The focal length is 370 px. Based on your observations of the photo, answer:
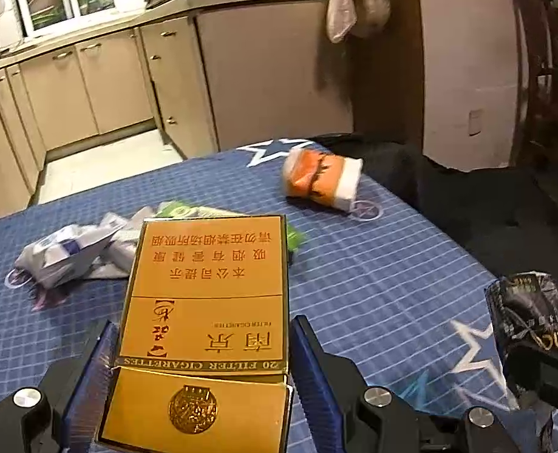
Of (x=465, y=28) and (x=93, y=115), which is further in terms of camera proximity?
(x=93, y=115)

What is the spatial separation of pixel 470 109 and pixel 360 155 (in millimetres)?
558

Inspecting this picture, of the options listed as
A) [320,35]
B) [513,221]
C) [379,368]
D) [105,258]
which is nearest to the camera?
[379,368]

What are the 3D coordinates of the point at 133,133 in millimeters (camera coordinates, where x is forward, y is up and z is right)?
(2384, 655, -988)

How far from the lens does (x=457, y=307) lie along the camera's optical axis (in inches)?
10.79

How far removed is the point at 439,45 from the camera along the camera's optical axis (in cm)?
96.1

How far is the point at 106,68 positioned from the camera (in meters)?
2.082

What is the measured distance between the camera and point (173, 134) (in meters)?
1.830

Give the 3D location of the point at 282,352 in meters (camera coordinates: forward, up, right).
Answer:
(0.106, -0.037, 0.002)

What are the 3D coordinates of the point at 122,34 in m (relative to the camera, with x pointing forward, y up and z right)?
(2.016, 1.256, -0.955)

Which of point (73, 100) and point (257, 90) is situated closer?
point (257, 90)

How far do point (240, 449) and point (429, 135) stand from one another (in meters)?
1.180

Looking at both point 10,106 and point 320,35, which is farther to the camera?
point 10,106

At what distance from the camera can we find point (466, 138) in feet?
3.973

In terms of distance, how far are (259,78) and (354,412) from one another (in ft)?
3.631

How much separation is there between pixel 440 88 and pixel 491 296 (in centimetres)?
108.0

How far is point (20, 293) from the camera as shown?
31.2 cm

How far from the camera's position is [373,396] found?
81mm

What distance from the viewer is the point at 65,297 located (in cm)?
30.7

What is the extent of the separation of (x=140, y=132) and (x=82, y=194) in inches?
83.02

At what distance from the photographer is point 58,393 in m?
0.070

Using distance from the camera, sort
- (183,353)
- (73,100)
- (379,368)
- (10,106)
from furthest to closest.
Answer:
(73,100)
(10,106)
(379,368)
(183,353)

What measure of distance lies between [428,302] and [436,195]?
69.8cm
